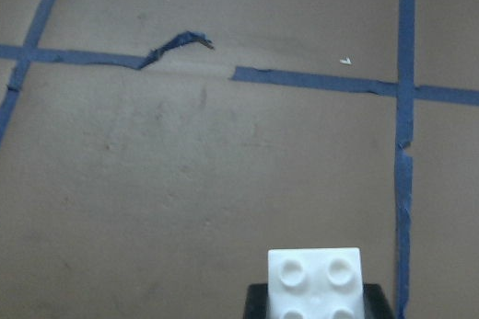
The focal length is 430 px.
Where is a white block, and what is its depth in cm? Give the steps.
Location: (316, 313)
Edges: (269, 299), (362, 298)
Size in pixels = √((362 - 269)² + (299 - 298)²) = 93 px
Actual size ≈ 3.1 cm
Depth = focal length · actual size / size in pixels = 430 · 3.1 / 93 = 14.3 cm
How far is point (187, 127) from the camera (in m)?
0.253
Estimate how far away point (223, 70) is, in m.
0.266
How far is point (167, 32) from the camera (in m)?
0.278
